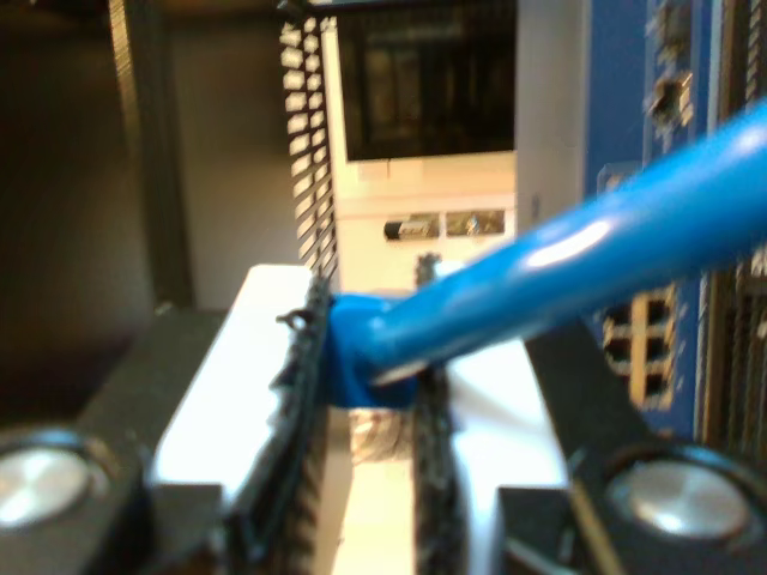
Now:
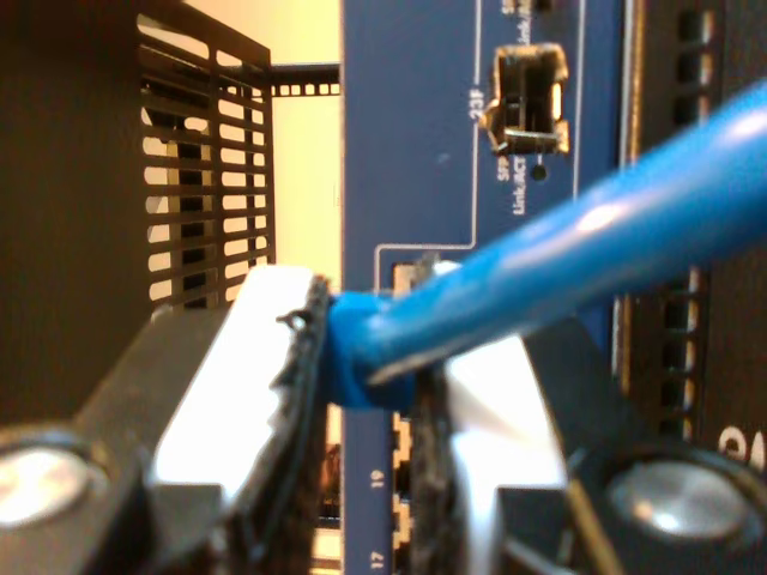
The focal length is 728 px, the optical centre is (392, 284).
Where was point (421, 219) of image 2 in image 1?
[619, 158]
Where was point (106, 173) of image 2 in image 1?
[275, 131]
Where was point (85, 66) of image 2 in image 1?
[263, 55]
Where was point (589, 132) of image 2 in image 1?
[697, 113]
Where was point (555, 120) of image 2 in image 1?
[683, 109]
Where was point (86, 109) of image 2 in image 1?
[266, 87]
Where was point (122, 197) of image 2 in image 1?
[281, 147]
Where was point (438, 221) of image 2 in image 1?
[627, 158]
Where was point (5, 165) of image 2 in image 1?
[248, 134]
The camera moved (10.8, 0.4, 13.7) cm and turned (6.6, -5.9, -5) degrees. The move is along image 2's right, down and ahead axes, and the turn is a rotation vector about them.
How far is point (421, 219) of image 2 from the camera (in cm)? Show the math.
Match in image 1: (619, 158)
Lens distortion: small
With the camera's turn undone = (619, 158) rotated by (-6.6, 5.9, 5) degrees = (708, 264)
Parallax in x = 708 - 421 = 287 px
Pixels from centre = 708 - 392 = 316 px
Depth = (focal length * move right - pixels from centre * move ahead) / parallax = (728 * 10.8 - 316 * 13.7) / 287 = (7862.4 - 4329.2) / 287 = 3533.2 / 287 = 12.3 cm
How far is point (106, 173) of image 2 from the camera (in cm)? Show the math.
Match in image 1: (275, 131)
Lens distortion: small
With the camera's turn undone = (275, 131) rotated by (-6.6, 5.9, 5) degrees = (362, 212)
Parallax in x = 362 - 106 = 256 px
Pixels from centre = 362 - 392 = -30 px
Depth = (focal length * move right - pixels from centre * move ahead) / parallax = (728 * 10.8 - (-30) * 13.7) / 256 = (7862.4 - (-411)) / 256 = 8273.4 / 256 = 32.3 cm
